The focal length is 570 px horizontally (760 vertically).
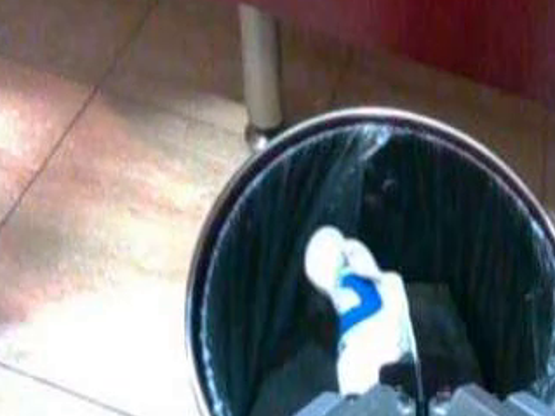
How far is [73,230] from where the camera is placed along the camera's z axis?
3.026ft

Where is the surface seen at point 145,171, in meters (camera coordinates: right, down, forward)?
(-0.208, -0.044, 0.973)

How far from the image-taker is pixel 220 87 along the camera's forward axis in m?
1.06

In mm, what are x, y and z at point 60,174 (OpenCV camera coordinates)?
(-337, -40, 978)

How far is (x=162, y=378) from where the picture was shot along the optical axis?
0.80 m

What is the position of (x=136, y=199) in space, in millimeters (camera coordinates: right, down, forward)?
(-215, -10, 947)

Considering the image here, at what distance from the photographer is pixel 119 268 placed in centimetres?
88.5

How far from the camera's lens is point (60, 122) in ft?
3.40

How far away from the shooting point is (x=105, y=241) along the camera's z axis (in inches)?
35.92

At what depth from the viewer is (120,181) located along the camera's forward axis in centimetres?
96.7

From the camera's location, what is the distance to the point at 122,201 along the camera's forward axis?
3.103 ft

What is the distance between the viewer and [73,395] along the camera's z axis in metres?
0.79

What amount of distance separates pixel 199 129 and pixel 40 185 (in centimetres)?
24.8
